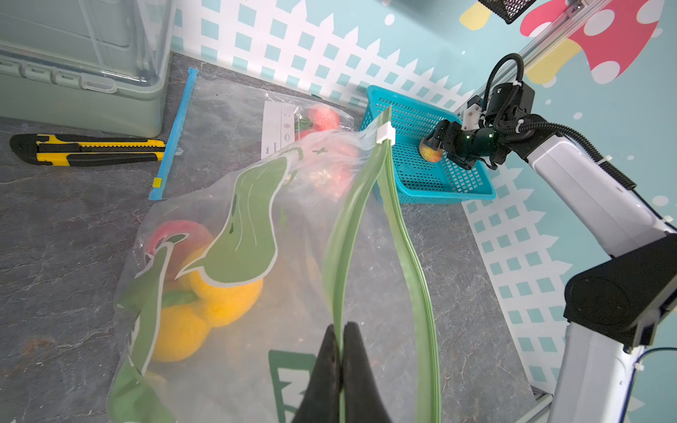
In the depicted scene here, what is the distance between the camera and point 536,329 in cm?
58.9

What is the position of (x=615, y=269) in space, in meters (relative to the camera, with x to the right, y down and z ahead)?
(0.322, 0.071, 0.277)

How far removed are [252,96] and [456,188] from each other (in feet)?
1.910

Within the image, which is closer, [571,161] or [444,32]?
[571,161]

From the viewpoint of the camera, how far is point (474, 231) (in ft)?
2.447

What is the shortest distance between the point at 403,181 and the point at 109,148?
559mm

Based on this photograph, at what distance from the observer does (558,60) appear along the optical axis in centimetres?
59.1

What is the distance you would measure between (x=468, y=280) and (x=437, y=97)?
1.658ft

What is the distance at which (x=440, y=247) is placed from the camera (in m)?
0.584

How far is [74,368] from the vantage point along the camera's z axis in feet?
0.775

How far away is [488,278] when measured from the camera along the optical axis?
626 mm

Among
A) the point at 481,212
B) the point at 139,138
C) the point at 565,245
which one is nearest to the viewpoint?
the point at 139,138

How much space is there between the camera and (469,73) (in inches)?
26.43

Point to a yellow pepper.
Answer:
(204, 303)

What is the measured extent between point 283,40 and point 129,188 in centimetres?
39.0

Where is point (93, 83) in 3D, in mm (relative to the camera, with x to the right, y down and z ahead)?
(-258, -118, 247)

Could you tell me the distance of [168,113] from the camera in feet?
1.267

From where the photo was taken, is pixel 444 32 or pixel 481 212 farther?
pixel 481 212

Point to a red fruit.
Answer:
[176,234]
